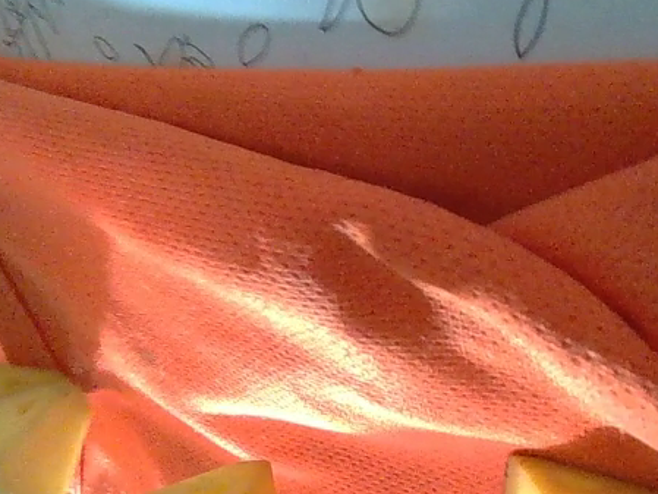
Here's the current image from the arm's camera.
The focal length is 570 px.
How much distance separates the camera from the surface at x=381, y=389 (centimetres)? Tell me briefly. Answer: Its depth is about 8.8 cm.
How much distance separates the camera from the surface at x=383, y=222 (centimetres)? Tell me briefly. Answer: Its depth is about 7.6 cm.
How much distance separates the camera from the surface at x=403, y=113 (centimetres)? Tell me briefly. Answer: Its depth is about 7.6 cm.
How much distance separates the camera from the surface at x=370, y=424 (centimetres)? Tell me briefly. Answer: Its depth is about 9.9 cm.
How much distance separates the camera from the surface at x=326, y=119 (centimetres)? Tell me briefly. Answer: Its depth is about 8.4 cm.
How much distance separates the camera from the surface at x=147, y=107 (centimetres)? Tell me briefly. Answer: Its depth is about 10.7 cm.
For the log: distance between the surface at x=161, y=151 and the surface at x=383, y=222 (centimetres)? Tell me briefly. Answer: ~4.1 cm
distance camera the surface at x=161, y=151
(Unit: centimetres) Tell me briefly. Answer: Looks like 9.5 cm.
